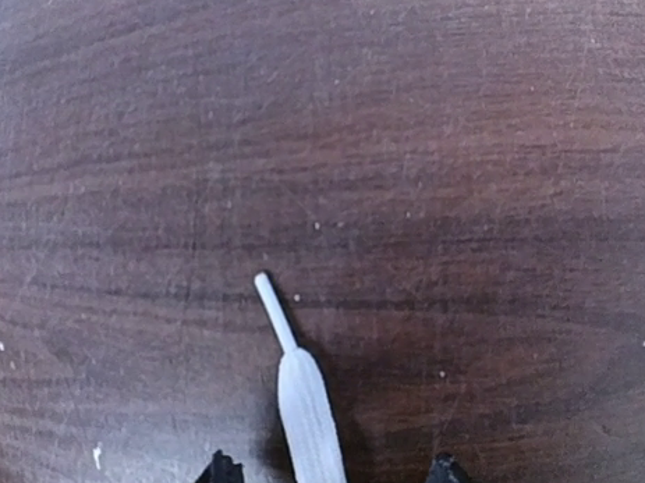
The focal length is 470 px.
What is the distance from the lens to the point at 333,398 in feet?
0.333

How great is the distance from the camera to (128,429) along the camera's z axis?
0.369ft

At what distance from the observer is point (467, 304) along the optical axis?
9.7 cm

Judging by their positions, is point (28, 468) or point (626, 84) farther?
point (28, 468)

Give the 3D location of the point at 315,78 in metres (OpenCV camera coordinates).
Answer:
(-0.002, -0.039, 0.109)

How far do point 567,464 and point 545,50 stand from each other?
0.313ft

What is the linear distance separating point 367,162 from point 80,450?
0.370ft

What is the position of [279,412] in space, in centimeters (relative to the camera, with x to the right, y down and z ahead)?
(-1.0, 3.9, 10.4)

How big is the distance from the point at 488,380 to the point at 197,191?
0.265 ft

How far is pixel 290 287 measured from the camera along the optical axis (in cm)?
10.6

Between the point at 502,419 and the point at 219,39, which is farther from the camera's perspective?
the point at 219,39

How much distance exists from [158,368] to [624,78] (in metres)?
0.135

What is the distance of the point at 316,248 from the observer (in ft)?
0.345

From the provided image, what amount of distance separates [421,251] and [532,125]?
3.8 cm

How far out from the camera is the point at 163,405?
4.36 inches

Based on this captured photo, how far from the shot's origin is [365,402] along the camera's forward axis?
100mm

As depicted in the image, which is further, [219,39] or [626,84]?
[219,39]

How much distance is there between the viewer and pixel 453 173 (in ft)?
0.328

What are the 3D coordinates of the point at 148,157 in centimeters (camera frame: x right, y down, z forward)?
(-4.6, -2.2, 11.8)

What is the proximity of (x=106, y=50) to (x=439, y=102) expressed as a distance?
9.9 cm

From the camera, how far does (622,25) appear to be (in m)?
0.093
